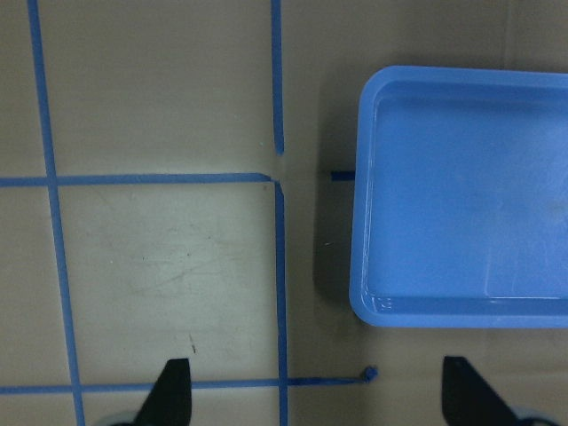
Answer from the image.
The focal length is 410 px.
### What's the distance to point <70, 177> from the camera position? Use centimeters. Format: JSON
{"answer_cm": 43.6}

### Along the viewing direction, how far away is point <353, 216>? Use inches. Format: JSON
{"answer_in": 16.7}

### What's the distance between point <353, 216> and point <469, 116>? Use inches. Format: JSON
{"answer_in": 6.5}

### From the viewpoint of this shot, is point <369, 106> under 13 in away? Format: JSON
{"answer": false}

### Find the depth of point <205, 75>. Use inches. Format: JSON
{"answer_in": 16.7}

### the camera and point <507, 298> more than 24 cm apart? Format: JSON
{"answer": true}

